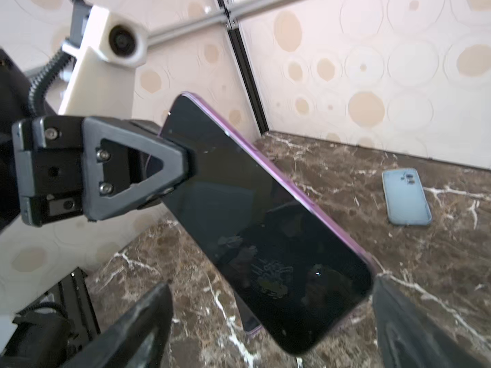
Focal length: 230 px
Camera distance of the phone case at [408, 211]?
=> 18.3 inches
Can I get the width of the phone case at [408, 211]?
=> 3.1 inches
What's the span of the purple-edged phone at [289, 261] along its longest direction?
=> 5.6 inches
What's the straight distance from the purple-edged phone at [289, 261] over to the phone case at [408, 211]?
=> 17.4 inches
